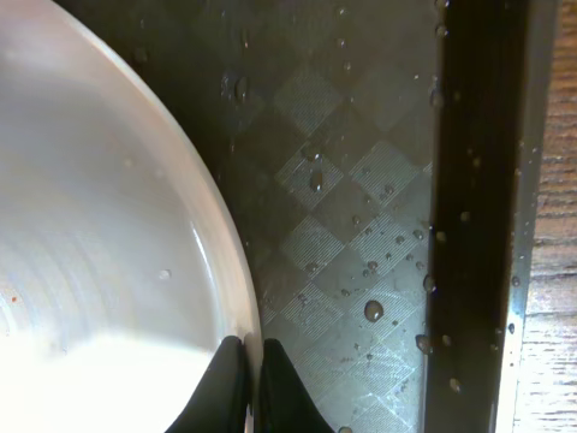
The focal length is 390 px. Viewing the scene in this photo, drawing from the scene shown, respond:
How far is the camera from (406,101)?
0.307 feet

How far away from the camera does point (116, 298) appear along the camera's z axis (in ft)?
0.32

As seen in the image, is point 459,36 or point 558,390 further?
point 558,390

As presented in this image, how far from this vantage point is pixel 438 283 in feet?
0.34

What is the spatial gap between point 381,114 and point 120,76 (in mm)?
61

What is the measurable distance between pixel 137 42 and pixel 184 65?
0.040 feet

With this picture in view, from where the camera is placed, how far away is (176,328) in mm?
98

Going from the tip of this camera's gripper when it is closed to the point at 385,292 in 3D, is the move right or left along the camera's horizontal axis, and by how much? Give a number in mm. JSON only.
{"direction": "right", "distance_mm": 34}

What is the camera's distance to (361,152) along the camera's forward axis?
0.314ft

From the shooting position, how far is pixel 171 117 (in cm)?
9.1

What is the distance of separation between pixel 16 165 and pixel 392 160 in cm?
9.1

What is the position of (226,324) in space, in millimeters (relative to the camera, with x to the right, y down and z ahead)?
(-16, 28, 99)

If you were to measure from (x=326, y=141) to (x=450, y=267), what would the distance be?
0.04 m

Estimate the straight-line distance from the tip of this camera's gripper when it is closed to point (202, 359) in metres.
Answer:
0.01

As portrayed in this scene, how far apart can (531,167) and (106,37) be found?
107 millimetres

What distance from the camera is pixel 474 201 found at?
9.9 cm

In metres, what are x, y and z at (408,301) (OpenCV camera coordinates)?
(0.031, 0.022, 0.104)

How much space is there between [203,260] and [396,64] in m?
0.07

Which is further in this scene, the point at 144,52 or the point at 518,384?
the point at 518,384

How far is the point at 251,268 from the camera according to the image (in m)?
0.10

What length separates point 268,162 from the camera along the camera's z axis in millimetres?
95

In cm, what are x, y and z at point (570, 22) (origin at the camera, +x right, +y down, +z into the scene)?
(6.3, -4.4, 9.4)

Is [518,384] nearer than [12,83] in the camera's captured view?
No

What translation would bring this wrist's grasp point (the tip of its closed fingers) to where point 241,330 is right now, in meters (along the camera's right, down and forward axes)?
(-0.003, -0.005, 0.005)
